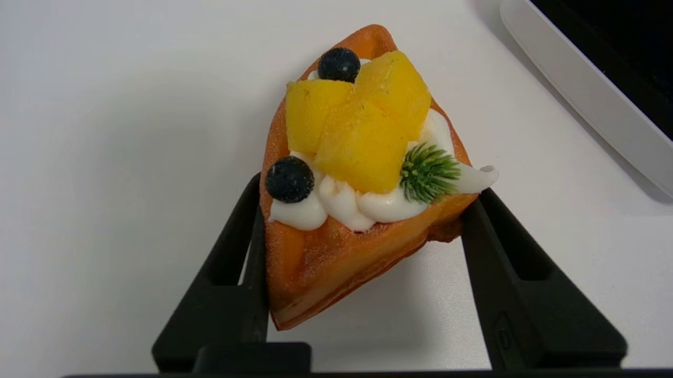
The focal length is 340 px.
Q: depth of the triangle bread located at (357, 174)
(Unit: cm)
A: 8.6 centimetres
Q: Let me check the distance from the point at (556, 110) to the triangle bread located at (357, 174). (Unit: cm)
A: 13.0 centimetres
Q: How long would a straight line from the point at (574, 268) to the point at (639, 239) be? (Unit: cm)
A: 3.4 centimetres
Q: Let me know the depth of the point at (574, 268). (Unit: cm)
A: 14.4 centimetres
